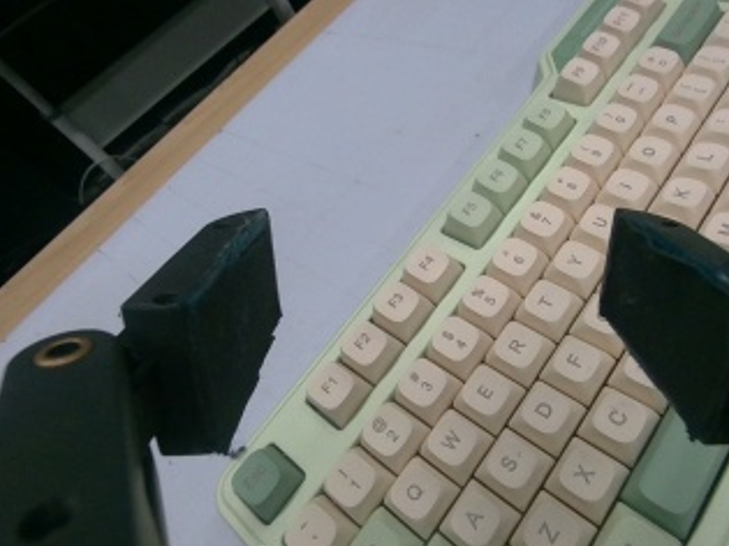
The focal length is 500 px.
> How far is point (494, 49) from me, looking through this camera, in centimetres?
31.3
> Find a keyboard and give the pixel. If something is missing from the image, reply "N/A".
(526, 345)
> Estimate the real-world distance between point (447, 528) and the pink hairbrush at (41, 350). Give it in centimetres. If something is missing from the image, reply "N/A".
N/A
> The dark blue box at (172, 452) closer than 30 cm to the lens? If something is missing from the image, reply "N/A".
N/A
